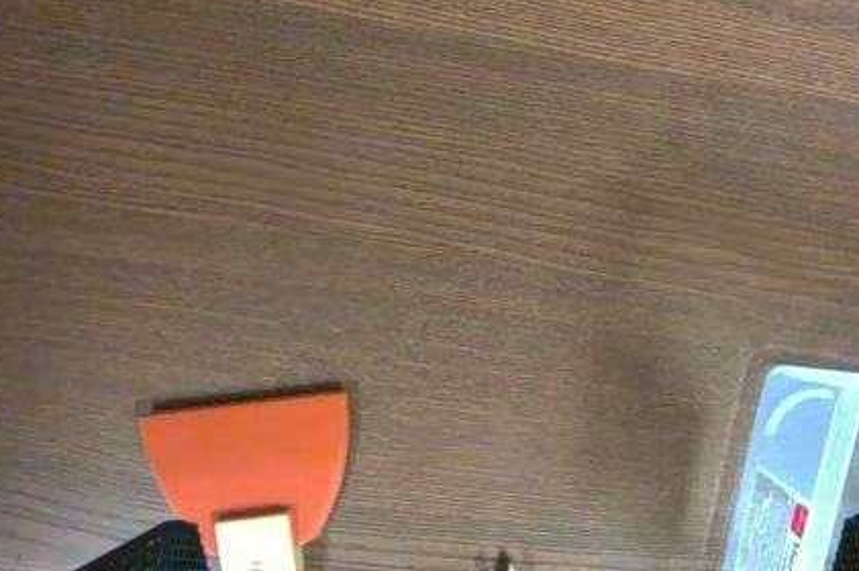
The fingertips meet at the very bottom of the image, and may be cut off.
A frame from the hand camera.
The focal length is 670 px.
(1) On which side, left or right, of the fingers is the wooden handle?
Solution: left
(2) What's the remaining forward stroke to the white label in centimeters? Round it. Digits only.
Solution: 15
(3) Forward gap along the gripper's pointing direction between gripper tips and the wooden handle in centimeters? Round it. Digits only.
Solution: 16
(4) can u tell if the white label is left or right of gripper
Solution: right
